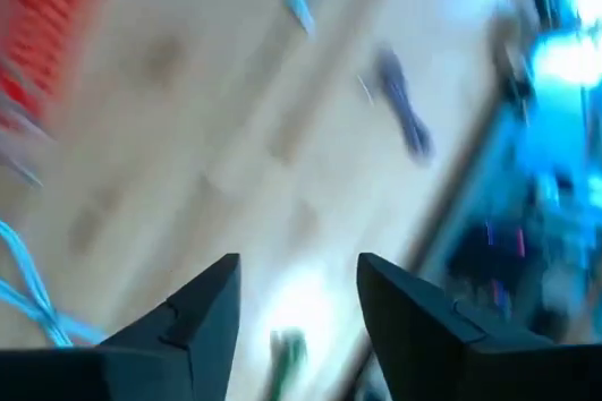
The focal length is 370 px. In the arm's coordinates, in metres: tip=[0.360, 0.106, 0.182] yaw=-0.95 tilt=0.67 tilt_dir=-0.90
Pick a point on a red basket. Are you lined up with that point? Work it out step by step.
Red basket: at (34, 28)
Going straight down, the gripper lands at: (113, 161)
Offset right in the picture ≈ -0.033 m
Offset up in the picture ≈ 0.080 m
Picture right, in the arm's axes = (cos(yaw), sin(yaw)) = (cos(-0.95), sin(-0.95)) = (0.582, -0.813)
Picture up, in the arm's axes = (-sin(yaw), cos(yaw)) = (0.813, 0.582)
Move = offset right × picture right + offset up × picture up = -0.033 × (0.582, -0.813) + 0.080 × (0.813, 0.582) = (0.046, 0.073) m
New position = tip + move = (0.360, 0.106) + (0.046, 0.073) = (0.406, 0.179) m
Length of the move = √(0.046² + 0.073²) = 0.086 m
Lined up (within 0.02 m)? 0.086 ≥ 0.02, so no
